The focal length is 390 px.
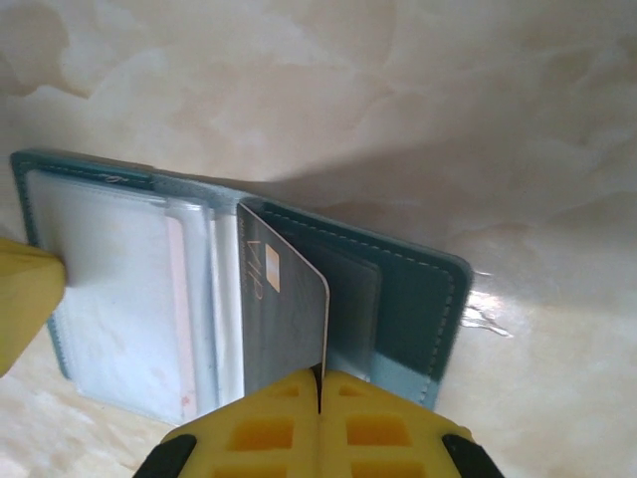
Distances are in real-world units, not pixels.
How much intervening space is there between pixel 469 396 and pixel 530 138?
81 millimetres

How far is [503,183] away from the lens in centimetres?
9.7

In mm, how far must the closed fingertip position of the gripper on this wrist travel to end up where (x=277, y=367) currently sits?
32

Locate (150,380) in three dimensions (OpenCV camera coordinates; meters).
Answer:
(-0.064, 0.053, 0.149)

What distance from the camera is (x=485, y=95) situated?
9.1 centimetres

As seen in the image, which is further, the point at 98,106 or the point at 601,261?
the point at 98,106

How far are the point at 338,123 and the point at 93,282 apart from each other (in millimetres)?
103

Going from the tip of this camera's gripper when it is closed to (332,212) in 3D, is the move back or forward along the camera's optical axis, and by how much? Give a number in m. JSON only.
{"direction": "forward", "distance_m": 0.020}

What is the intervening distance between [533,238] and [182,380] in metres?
0.124

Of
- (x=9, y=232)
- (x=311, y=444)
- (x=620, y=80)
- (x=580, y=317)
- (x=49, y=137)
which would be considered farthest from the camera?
(x=9, y=232)

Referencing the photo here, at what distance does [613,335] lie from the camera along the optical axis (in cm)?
10.4

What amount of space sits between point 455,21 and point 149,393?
16.0cm

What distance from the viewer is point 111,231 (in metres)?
0.126

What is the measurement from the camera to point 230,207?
12.1 cm

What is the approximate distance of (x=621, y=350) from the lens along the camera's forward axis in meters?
0.105

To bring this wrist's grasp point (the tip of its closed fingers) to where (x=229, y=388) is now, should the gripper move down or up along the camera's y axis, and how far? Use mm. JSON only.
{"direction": "down", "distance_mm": 18}

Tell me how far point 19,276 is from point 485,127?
136 millimetres

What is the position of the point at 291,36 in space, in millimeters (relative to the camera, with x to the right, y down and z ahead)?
(-7, -52, 98)

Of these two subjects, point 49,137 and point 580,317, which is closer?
point 580,317

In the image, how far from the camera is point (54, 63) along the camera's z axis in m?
0.121

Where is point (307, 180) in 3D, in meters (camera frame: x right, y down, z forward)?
(-0.003, -0.018, 0.112)

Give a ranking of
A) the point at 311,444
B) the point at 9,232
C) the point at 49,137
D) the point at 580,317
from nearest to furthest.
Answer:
the point at 311,444 → the point at 580,317 → the point at 49,137 → the point at 9,232

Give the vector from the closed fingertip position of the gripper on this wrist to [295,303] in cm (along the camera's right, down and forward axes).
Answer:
(-0.7, -1.9, 1.5)

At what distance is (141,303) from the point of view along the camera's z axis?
134 mm

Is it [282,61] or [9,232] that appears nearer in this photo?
[282,61]

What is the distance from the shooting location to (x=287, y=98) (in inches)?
4.11

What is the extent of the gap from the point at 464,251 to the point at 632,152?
0.043 m
